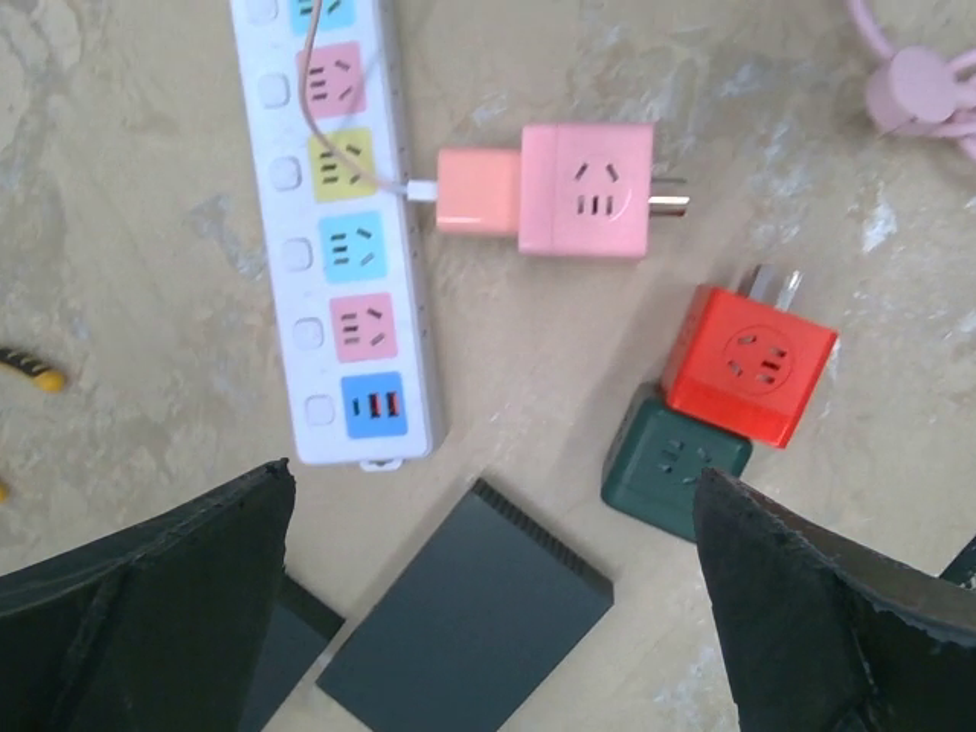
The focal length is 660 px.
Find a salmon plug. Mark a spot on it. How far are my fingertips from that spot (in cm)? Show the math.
Where the fingertips would meet: at (493, 479), depth ≈ 14.8 cm
Salmon plug: at (478, 191), depth ≈ 30.9 cm
Ahead = object depth - fingertip depth = 30.9 - 14.8 = 16.1 cm
Right of the fingertips ≈ -1.6 cm
Down from the fingertips ≈ -10.9 cm
Total distance = sqrt(ahead^2 + right^2 + down^2) = sqrt(16.1^2 + (-1.6)^2 + (-10.9)^2) = 19.5 cm
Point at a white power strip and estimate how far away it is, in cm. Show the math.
Pixel: (337, 231)
Edges: (266, 241), (412, 220)
Apparent span = sqrt((412 - 266)^2 + (241 - 220)^2) = 148 px
Real span ≈ 8.0 cm
Depth = focal length * real span / apparent span = 660 * 8.0 / 148 = 35.7 cm
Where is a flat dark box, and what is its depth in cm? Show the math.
Pixel: (467, 626)
Edges: (398, 576), (531, 691)
Apparent span = sqrt((531 - 398)^2 + (691 - 576)^2) = 176 px
Real span ≈ 9.9 cm
Depth = focal length * real span / apparent span = 660 * 9.9 / 176 = 37.1 cm
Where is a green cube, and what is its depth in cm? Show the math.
Pixel: (673, 465)
Edges: (637, 519), (696, 421)
Apparent span = sqrt((696 - 637)^2 + (519 - 421)^2) = 114 px
Real span ≈ 5.5 cm
Depth = focal length * real span / apparent span = 660 * 5.5 / 114 = 31.8 cm
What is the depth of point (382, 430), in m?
0.351
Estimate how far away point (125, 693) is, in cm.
8.3
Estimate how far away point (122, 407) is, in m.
0.404
